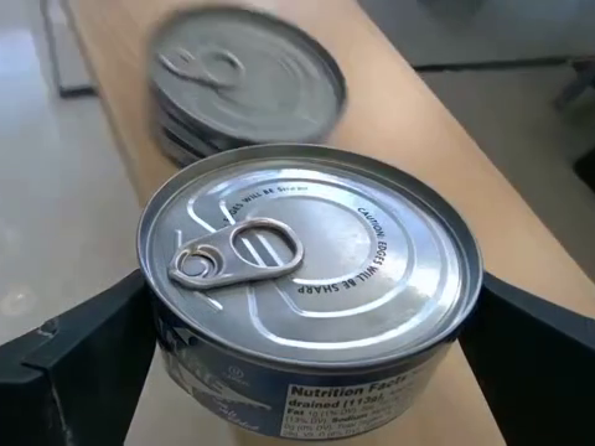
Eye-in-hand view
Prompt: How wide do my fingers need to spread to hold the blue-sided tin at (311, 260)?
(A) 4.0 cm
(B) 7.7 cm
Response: B

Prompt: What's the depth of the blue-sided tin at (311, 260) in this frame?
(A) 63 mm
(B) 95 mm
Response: B

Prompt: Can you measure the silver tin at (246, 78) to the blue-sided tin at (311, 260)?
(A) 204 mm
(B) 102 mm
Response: B

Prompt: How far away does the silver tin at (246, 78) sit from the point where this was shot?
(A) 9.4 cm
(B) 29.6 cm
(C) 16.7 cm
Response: C

